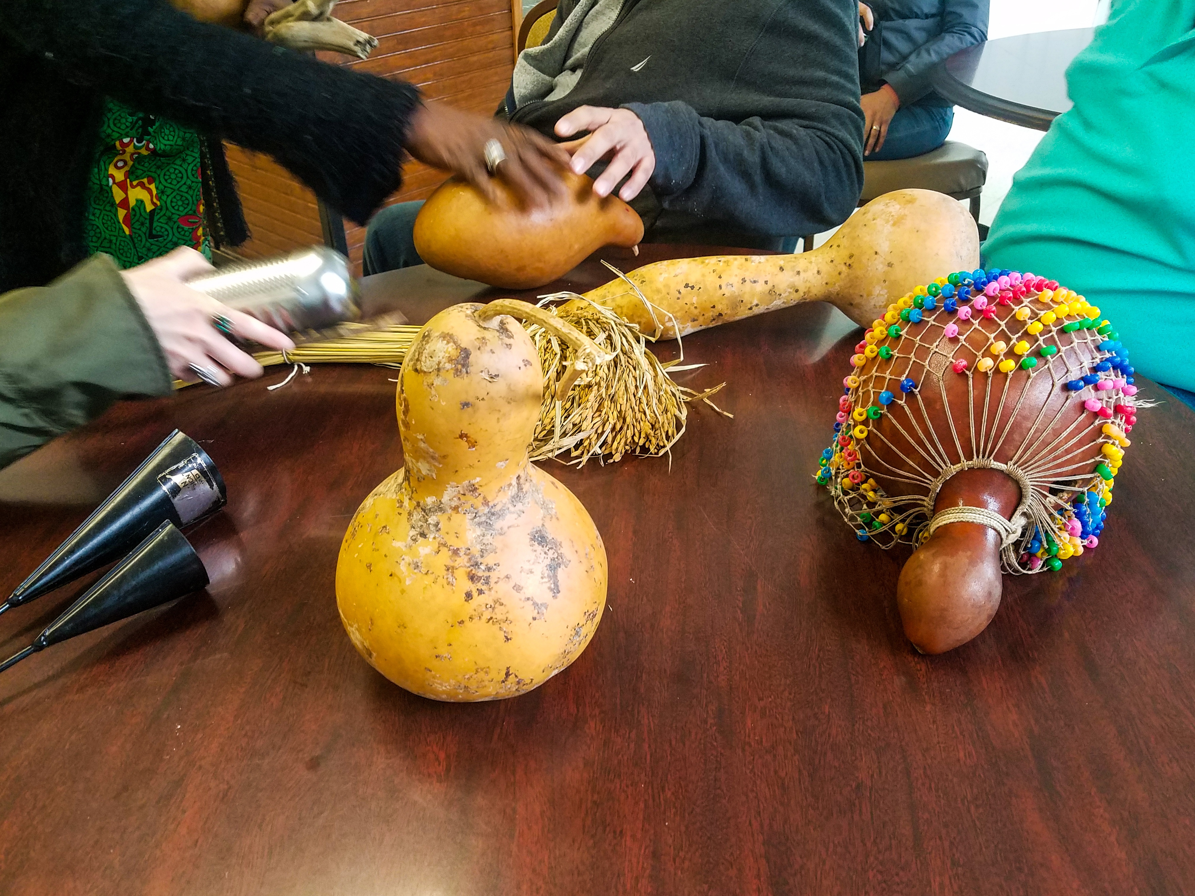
### Give me the direct distance from the long-necked gourd @ (822, 273) to the dried straw bundle @ (608, 391).
1) 19.6 cm 2) 13.0 cm 3) 29.4 cm
3

### quick check: the long-necked gourd @ (822, 273) or the colorful bead net @ (984, 414) closer to cam?
1) the colorful bead net 2) the long-necked gourd
1

### What does the colorful bead net @ (984, 414) measure across?
1) 23.4 cm 2) 48.1 cm
1

